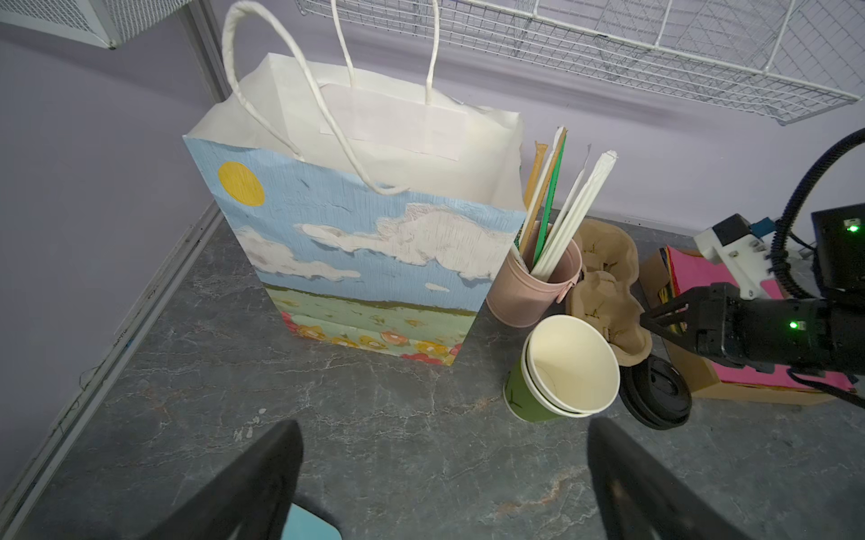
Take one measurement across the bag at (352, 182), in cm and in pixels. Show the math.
Real size ≈ 20.6 cm
Edges: (206, 183), (519, 181)
Size in pixels = √((519 - 206)² + (183 - 181)²) = 313 px
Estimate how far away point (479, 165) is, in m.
0.282
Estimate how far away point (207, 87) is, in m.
0.485
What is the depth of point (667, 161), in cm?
54.9
